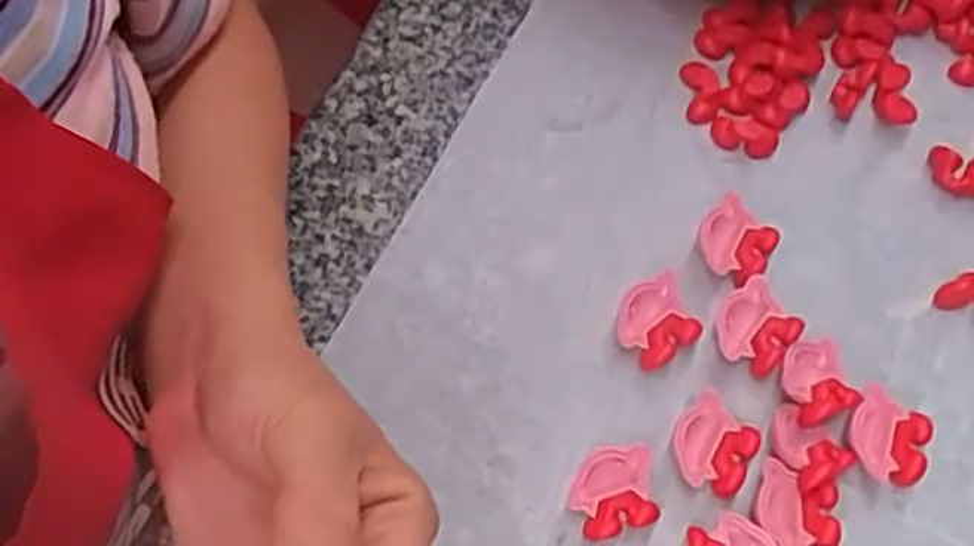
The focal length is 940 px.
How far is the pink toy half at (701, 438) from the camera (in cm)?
39.0
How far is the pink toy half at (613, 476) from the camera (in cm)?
38.3
